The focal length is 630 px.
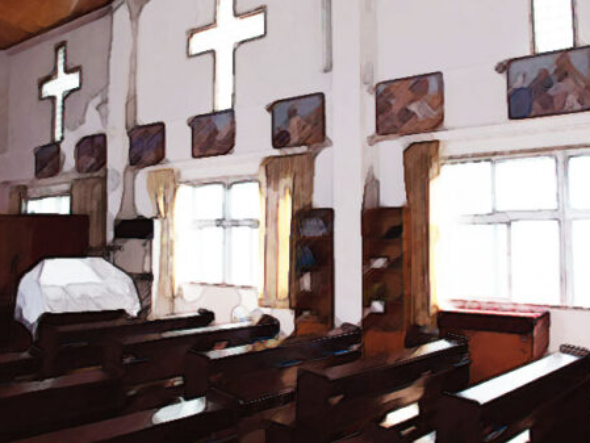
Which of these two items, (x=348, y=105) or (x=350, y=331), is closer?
(x=350, y=331)

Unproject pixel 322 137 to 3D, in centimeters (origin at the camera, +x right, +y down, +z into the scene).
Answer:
(27, -85, 615)

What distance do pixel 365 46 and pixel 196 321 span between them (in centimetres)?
296

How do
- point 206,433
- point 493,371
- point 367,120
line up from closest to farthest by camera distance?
1. point 206,433
2. point 493,371
3. point 367,120

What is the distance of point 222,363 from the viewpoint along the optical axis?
3.00m

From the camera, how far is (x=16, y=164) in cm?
993

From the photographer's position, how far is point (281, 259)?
649 centimetres

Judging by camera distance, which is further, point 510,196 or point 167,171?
point 167,171

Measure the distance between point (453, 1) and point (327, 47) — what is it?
4.39ft

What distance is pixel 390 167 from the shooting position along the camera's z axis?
571 cm

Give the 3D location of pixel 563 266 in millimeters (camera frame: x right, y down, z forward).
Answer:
(2101, 335, 4967)

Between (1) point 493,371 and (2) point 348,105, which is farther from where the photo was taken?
(2) point 348,105

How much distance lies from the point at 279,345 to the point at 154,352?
0.80 m

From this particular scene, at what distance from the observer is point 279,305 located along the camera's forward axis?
6.47 meters

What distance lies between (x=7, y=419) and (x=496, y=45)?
177 inches

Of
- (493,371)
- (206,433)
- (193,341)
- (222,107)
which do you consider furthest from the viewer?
(222,107)

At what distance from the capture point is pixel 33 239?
25.8 feet

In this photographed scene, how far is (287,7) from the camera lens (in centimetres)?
650

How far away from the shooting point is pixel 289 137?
6385 mm

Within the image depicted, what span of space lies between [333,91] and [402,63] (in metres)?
0.76

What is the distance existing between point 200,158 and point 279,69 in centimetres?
147

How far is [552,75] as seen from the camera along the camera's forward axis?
189 inches

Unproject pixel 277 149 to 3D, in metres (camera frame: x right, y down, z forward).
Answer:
(-0.18, -0.77, 6.51)
